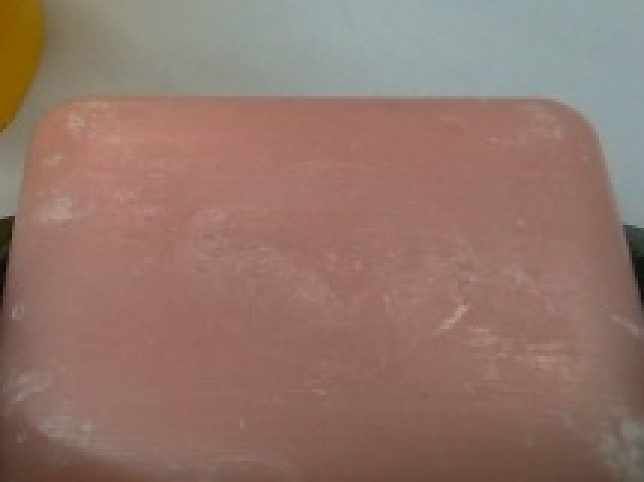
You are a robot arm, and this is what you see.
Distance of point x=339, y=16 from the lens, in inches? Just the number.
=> 5.0
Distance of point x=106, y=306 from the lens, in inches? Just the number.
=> 2.6
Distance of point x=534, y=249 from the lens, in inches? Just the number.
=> 2.9
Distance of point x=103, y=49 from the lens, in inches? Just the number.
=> 4.7
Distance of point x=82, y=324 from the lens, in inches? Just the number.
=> 2.5
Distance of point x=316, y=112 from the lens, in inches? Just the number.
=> 3.0
